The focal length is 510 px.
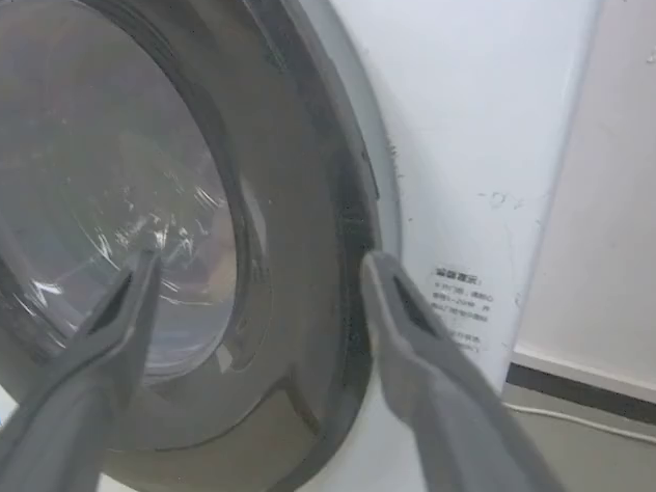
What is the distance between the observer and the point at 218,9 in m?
0.216

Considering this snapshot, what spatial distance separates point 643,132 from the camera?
707 mm

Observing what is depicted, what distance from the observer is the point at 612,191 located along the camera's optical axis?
748 millimetres

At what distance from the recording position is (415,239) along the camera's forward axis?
0.900ft

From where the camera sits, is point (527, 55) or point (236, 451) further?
point (236, 451)

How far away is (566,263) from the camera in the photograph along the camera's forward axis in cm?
81.3

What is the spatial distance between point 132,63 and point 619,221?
27.31 inches

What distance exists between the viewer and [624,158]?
72.6 centimetres

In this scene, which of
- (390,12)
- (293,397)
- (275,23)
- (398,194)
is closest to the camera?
(275,23)

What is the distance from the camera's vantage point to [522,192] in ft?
0.804

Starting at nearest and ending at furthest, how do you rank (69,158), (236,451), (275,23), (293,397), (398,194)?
(275,23), (398,194), (293,397), (236,451), (69,158)

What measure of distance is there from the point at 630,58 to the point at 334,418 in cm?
63.4

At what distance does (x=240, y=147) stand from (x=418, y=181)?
0.091 m

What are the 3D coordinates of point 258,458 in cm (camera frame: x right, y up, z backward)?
(-4.6, -13.9, -33.1)

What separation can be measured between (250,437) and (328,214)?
0.176m

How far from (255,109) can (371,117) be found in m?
0.054

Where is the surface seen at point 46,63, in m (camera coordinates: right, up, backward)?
(-0.208, 0.136, -0.347)

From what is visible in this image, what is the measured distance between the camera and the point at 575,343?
860 mm

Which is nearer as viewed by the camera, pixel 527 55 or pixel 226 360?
pixel 527 55

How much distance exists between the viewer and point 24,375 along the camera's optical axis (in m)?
0.442

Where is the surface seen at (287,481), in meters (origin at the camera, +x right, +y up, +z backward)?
(-0.026, -0.149, -0.323)

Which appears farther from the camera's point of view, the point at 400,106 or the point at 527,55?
the point at 400,106

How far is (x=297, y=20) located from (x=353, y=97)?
0.041 meters
